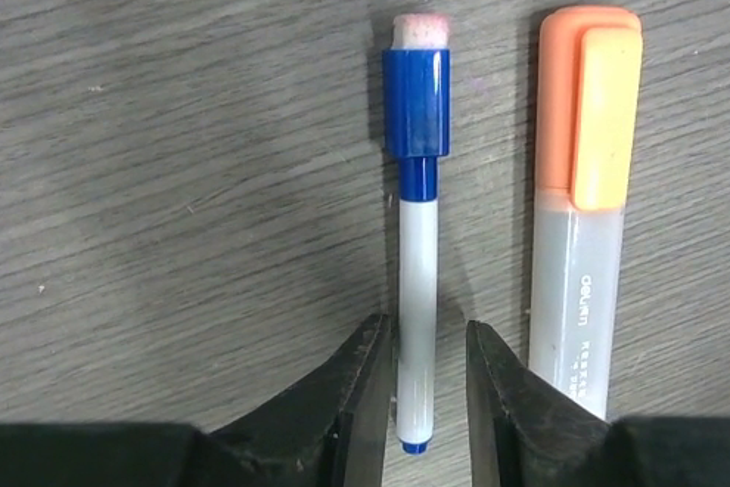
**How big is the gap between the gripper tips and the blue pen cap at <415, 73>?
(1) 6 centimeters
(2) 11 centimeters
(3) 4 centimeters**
1

